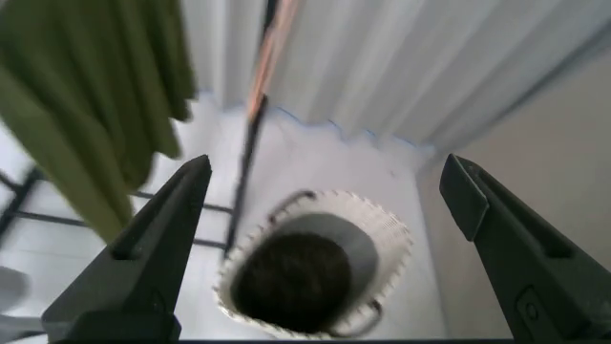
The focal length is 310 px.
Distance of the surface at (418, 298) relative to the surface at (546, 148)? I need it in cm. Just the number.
73.0
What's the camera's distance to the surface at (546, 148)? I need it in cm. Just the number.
100.1
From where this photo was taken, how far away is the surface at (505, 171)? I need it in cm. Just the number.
112.1
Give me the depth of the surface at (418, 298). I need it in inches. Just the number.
49.8
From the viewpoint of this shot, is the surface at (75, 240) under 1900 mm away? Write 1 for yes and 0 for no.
1
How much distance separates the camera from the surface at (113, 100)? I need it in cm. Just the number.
53.0
